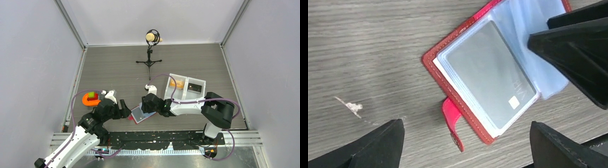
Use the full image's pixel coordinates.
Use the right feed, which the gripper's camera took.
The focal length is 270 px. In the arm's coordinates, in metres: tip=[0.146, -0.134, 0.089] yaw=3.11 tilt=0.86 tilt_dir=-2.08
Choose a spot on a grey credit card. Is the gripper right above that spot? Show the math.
Grey credit card: at (486, 75)
Going straight down, the gripper lands at: (420, 104)
Offset right in the picture: about 0.058 m
Offset up in the picture: about 0.022 m
Picture right, in the arm's axes = (cos(yaw), sin(yaw)) = (cos(3.11), sin(3.11)) = (-1.000, 0.032)
Picture up, in the arm's axes = (-sin(yaw), cos(yaw)) = (-0.032, -1.000)
Move = offset right * picture right + offset up * picture up = 0.058 * (-1.000, 0.032) + 0.022 * (-0.032, -1.000) = (-0.059, -0.020) m
New position = tip + move = (0.146, -0.134) + (-0.059, -0.020) = (0.087, -0.154) m
Distance to move = sqrt((-0.059)^2 + (-0.020)^2) = 0.062 m
Lined up (within 0.02 m)? 0.062 >= 0.02, so no
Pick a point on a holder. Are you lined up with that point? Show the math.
Holder: at (499, 25)
Going straight down, the gripper lands at: (420, 104)
Offset right in the picture: about 0.070 m
Offset up in the picture: about 0.066 m
Picture right, in the arm's axes = (cos(yaw), sin(yaw)) = (cos(3.11), sin(3.11)) = (-1.000, 0.032)
Picture up, in the arm's axes = (-sin(yaw), cos(yaw)) = (-0.032, -1.000)
Move = offset right * picture right + offset up * picture up = 0.070 * (-1.000, 0.032) + 0.066 * (-0.032, -1.000) = (-0.072, -0.064) m
New position = tip + move = (0.146, -0.134) + (-0.072, -0.064) = (0.074, -0.198) m
Distance to move = sqrt((-0.072)^2 + (-0.064)^2) = 0.096 m
Lined up (within 0.02 m)? 0.096 >= 0.02, so no
